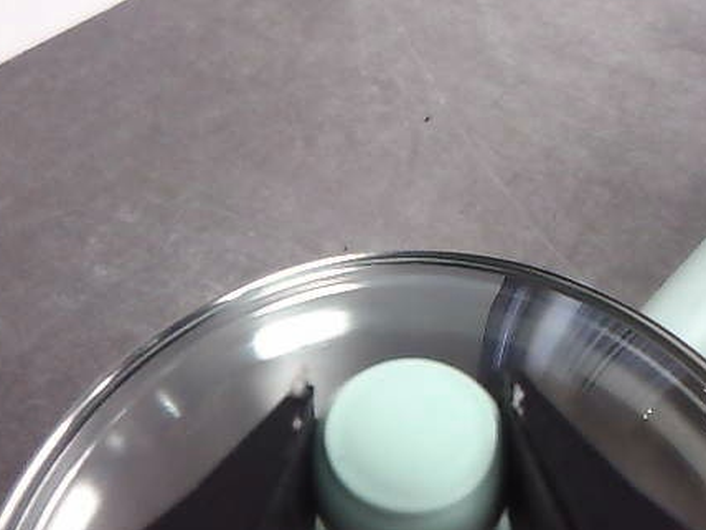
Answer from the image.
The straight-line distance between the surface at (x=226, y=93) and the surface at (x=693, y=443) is 41.4cm.
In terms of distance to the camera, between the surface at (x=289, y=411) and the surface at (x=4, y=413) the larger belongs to the surface at (x=4, y=413).
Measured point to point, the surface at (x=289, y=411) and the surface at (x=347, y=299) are 8.1cm apart.
